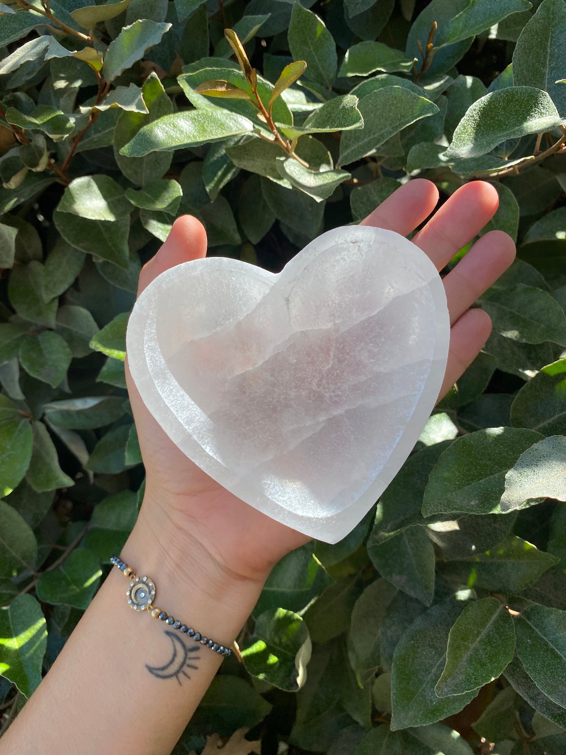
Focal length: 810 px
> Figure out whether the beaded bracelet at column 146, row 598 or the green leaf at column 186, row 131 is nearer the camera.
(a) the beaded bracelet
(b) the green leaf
b
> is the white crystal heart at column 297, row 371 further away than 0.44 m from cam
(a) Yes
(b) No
b
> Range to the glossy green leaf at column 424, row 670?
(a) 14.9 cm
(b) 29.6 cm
b
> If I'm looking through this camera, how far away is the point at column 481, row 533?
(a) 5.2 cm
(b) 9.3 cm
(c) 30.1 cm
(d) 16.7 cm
c
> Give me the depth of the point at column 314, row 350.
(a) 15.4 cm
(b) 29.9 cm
b
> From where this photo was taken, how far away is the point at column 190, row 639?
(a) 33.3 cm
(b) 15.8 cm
a
